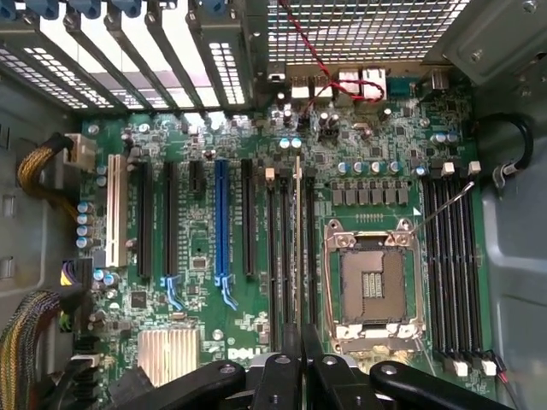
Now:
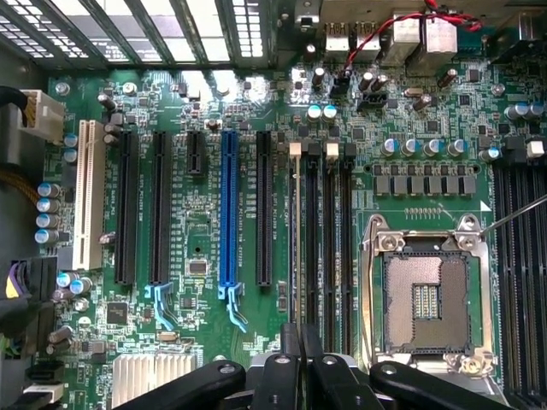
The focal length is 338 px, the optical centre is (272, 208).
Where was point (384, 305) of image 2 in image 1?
[340, 288]
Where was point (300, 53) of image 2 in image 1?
[274, 97]
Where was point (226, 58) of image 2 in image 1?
[217, 104]
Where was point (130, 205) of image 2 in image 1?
[147, 217]
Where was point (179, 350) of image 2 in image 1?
[187, 326]
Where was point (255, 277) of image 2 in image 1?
[243, 269]
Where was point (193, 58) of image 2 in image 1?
[192, 104]
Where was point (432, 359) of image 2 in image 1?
[377, 327]
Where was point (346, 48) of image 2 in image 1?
[307, 95]
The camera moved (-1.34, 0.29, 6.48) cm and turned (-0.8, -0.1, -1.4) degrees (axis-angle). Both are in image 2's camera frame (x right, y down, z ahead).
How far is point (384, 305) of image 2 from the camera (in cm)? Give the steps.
Same point in image 1: (340, 288)
Lens distortion: small
With the camera's turn undone = (340, 288) rotated by (0.8, 0.1, 1.4) degrees = (338, 285)
Parallax in x = 338 - 384 = -46 px
Pixels from centre = 338 - 272 = 66 px
Depth = (focal length * move right - pixels from centre * move ahead) / parallax = (338 * (-1.34) - 66 * 6.48) / (-46) = (-452.92 - 427.68) / (-46) = -880.6 / (-46) = 19.1 cm
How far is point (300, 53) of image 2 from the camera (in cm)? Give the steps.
Same point in image 1: (274, 97)
Lens distortion: small
With the camera's turn undone = (274, 97) rotated by (0.8, 0.1, 1.4) degrees = (277, 92)
Parallax in y = 92 - 53 = 39 px
Pixels from centre = 92 - 208 = -116 px
Depth = (focal length * move down - pixels from centre * move ahead) / parallax = (338 * 0.29 - (-116) * 6.48) / 39 = (98.02 - (-751.68)) / 39 = 849.7 / 39 = 21.8 cm
